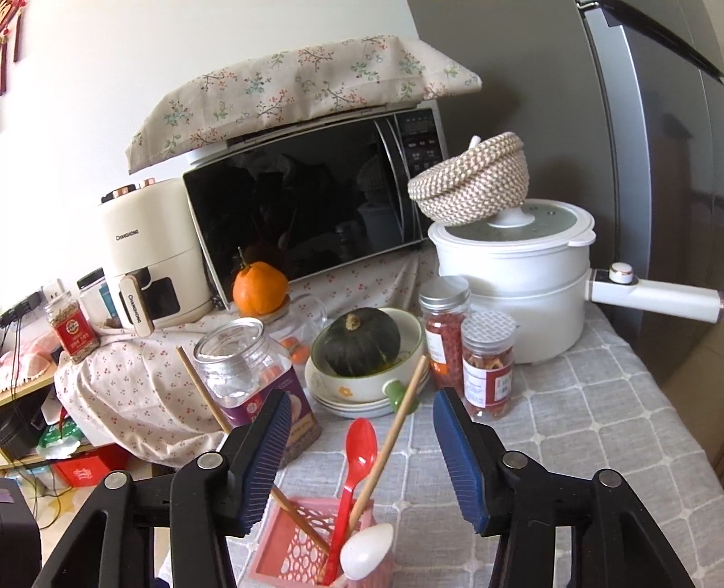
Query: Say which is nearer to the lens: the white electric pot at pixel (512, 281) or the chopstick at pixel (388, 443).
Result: The chopstick.
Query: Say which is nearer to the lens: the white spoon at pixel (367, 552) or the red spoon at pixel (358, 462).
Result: The white spoon.
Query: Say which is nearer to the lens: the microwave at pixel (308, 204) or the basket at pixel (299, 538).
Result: The basket.
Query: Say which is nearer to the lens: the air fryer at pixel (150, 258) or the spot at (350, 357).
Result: The spot at (350, 357).
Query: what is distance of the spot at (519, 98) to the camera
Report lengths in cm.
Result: 51.6 centimetres.
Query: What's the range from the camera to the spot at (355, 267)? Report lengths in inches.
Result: 25.4 inches.
